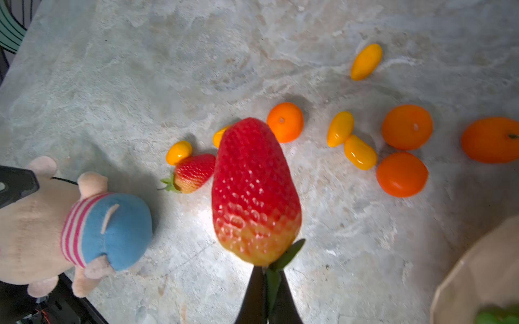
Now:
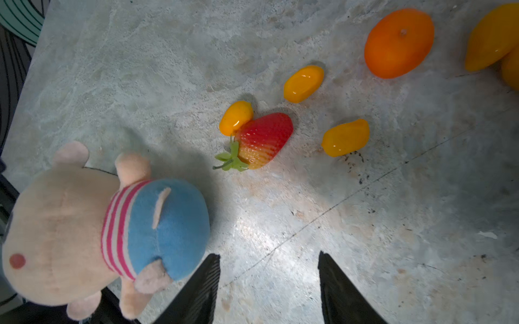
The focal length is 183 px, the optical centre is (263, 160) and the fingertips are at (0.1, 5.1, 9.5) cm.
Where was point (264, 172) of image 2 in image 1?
[198, 194]
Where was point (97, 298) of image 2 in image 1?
[54, 281]
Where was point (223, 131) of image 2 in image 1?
[168, 161]
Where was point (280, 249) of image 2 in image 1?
[203, 252]
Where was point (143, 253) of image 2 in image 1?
[93, 250]
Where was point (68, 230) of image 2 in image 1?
[35, 229]
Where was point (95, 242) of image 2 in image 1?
[56, 239]
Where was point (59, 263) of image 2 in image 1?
[26, 253]
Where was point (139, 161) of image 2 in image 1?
[97, 180]
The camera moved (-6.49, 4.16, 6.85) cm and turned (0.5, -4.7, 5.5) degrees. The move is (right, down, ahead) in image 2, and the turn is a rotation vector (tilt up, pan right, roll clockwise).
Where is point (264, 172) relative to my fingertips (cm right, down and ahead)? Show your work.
In image 1: (198, 194)
Lens distortion: small
With the camera's turn undone = (198, 194) rotated by (-0.5, 4.7, -5.5) degrees = (218, 200)
Parallax in x = 218 - 264 = -46 px
Pixels from centre = 218 - 263 = -45 px
Depth = (focal length * move right - pixels from centre * move ahead) / parallax = (183 * (-6.49) - (-45) * 6.85) / (-46) = (-1187.67 - (-308.25)) / (-46) = -879.42 / (-46) = 19.1 cm
Right of the camera = (x - centre x) * depth / focal length = (264 - 263) * 19.1 / 183 = 0.1 cm
Down from the camera = (y - centre y) * depth / focal length = (172 - 160) * 19.1 / 183 = 1.3 cm
From the fingertips = (right, down, depth) - fingertips = (0.1, 1.3, 19.1) - (0.1, 5.1, 9.5) = (0.0, -3.8, 9.6) cm
Is that point where the fingertips would close? no
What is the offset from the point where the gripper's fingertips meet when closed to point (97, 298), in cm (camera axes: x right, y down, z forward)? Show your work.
In image 1: (54, 281)
Lens distortion: small
With the camera's turn undone = (54, 281) rotated by (-0.5, 4.7, -5.5) degrees = (96, 291)
Parallax in y = 291 - 298 = -7 px, too small to triangulate
Estimated depth ~ 18.2 cm
Right of the camera ~ -16.7 cm
Down from the camera ~ 12.9 cm
From the fingertips = (right, down, depth) - fingertips = (-16.7, 12.9, 18.2) - (0.1, 5.1, 9.5) = (-16.8, 7.8, 8.7) cm
Is that point where the fingertips would close? no
